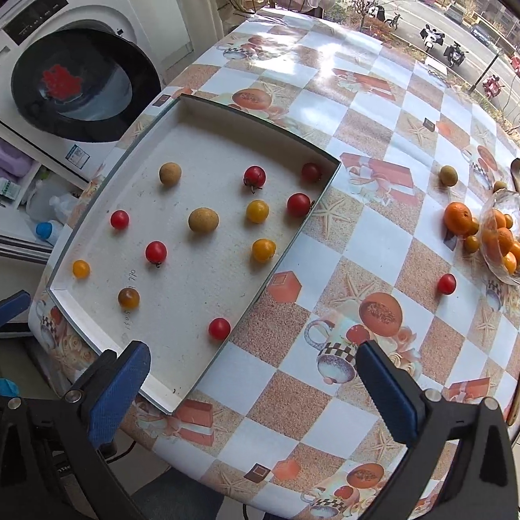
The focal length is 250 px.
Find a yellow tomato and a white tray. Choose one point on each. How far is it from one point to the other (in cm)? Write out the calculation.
Yellow tomato: at (263, 249), depth ≈ 22.1 cm
White tray: at (106, 188), depth ≈ 23.3 cm
Offset across the image ≈ 19.2 cm
Depth offset = 23.3 - 22.1 = 1.2 cm
Straight-line distance = sqrt(offset across the image^2 + depth offset^2) = sqrt(19.2^2 + 1.2^2) = 19.2 cm
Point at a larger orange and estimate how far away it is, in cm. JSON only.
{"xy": [457, 217], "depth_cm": 20.0}
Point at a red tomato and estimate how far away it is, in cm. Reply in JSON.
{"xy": [447, 283], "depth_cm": 20.3}
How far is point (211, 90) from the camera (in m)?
0.27
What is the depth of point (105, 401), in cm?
6.8
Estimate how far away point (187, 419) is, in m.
0.22
